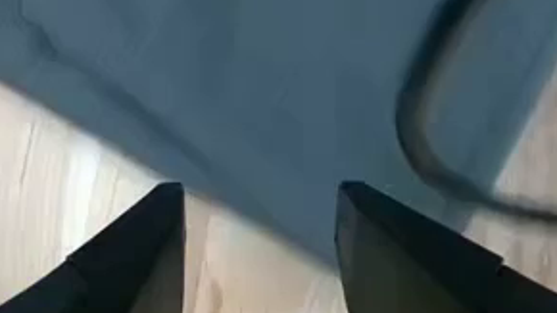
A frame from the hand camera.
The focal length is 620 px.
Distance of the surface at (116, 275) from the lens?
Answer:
6.9 centimetres
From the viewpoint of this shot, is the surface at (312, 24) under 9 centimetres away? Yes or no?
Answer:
no
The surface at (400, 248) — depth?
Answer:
8.1 centimetres
